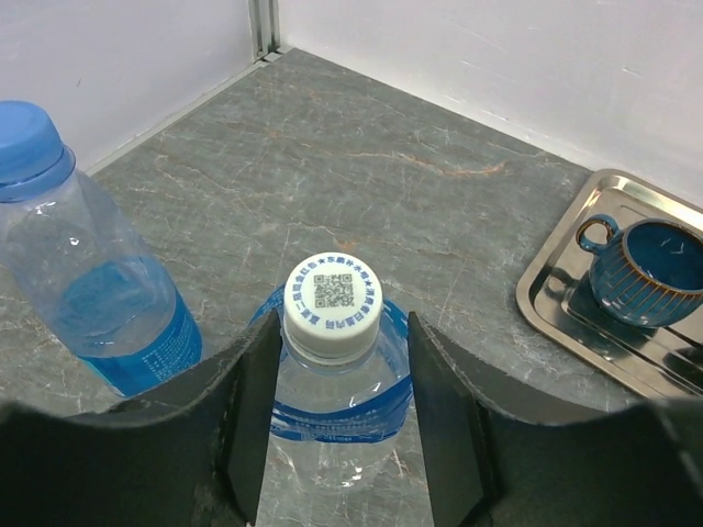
Q: To grasp the white cap at (333, 296), what opening width is needed? Roughly is fine.
A: 29 millimeters
Q: Now find how far the dark blue cup at (645, 275) is from the blue cap at (37, 161). Roughly is fine.
A: 381 millimeters
Q: What is the depth value of the white cap at (333, 296)? Roughly is fine.
A: 132 millimeters
